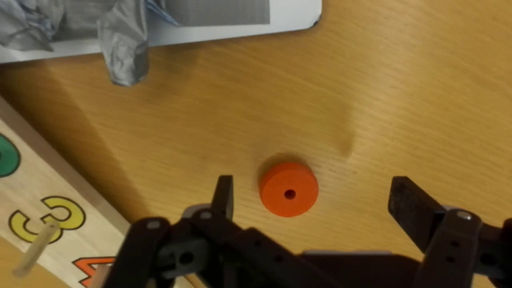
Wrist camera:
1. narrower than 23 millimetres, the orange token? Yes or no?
No
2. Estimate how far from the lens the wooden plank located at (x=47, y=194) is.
154 millimetres
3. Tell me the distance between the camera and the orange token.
184 millimetres
